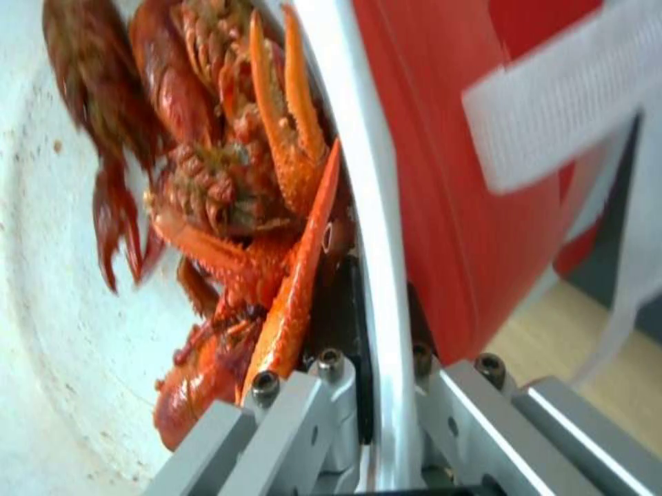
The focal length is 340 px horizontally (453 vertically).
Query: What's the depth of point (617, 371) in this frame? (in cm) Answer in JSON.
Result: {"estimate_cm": 37.0}
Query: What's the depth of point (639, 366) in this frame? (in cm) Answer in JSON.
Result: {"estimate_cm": 34.8}
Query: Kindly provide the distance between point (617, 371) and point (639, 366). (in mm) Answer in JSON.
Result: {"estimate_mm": 25}
